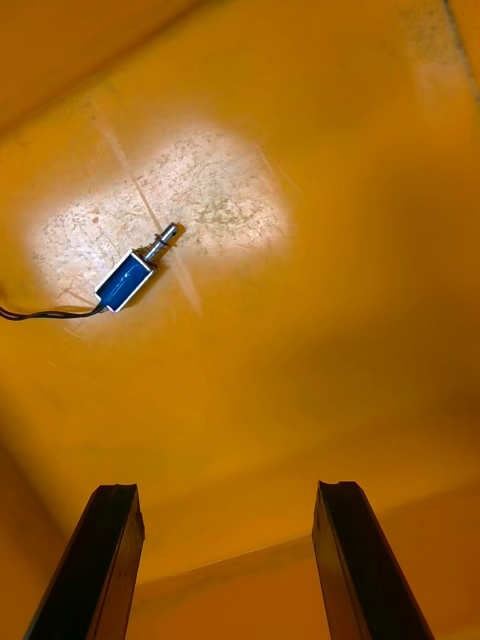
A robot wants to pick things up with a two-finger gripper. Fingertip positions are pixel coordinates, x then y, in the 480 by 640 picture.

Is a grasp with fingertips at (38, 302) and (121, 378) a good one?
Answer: No

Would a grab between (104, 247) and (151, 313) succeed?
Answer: Yes

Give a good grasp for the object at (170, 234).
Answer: [[102, 251], [156, 307]]

